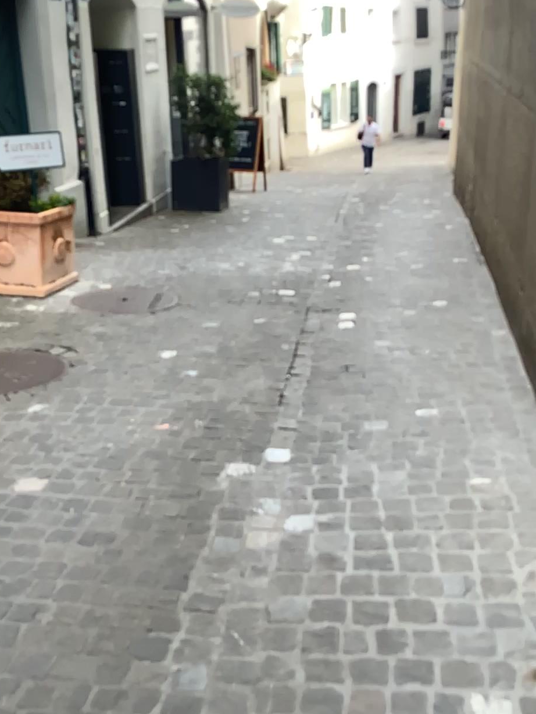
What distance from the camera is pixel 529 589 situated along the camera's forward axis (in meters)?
2.58

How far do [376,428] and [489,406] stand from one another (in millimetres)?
534

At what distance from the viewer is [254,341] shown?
16.1 feet

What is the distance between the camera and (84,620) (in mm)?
2511

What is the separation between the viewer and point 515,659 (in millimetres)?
2304

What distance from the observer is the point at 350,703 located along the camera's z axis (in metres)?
2.17

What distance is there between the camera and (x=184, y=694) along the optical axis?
7.29 feet

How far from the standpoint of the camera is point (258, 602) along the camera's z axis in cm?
259

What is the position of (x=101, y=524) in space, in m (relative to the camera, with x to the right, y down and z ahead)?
(-0.55, 0.55, 3.03)

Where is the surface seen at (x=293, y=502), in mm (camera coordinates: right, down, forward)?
(88, 502, 3168)

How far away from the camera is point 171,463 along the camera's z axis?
3.49 metres

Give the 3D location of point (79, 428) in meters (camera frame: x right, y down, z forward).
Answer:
(-0.78, 0.30, 3.81)

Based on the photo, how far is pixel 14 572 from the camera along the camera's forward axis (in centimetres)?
274
